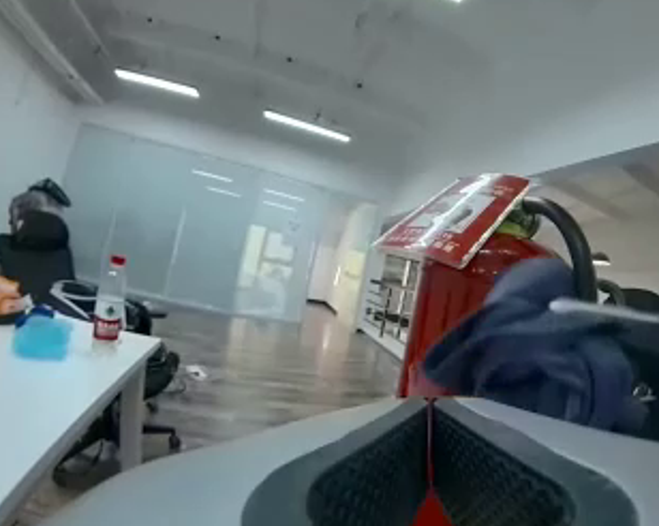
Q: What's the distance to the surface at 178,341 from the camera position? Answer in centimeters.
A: From the lens, the surface at 178,341 is about 341.1 cm away.
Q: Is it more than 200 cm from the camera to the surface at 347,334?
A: Yes.
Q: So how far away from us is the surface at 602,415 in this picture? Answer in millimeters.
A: Seen from the camera, the surface at 602,415 lies at a depth of 104 mm.
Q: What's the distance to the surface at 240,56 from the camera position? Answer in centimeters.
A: Measured from the camera, the surface at 240,56 is 433.7 cm away.
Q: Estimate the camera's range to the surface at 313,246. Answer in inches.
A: In this image, the depth of the surface at 313,246 is roughly 221.4 in.
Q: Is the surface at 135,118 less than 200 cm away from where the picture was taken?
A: No.
